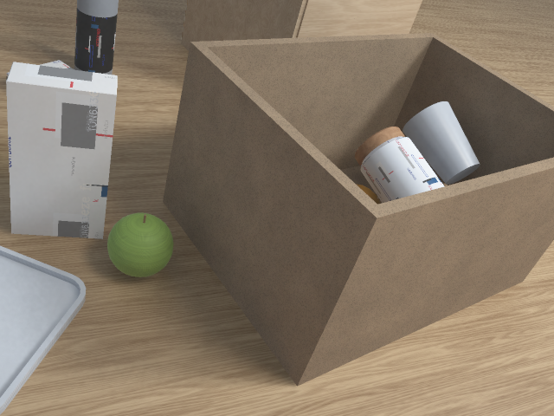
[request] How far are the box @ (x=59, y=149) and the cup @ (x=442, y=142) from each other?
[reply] approximately 472 mm
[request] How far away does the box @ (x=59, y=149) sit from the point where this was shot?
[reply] approximately 568 mm
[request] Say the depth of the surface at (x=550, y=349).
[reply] approximately 709 mm
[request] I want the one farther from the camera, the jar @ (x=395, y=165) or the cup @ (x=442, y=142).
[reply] the cup
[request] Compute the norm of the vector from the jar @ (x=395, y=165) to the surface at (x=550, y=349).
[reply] approximately 299 mm
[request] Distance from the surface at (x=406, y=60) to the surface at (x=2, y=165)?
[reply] approximately 564 mm
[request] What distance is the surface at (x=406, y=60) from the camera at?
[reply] approximately 823 mm
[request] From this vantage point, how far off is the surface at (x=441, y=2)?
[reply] approximately 1874 mm
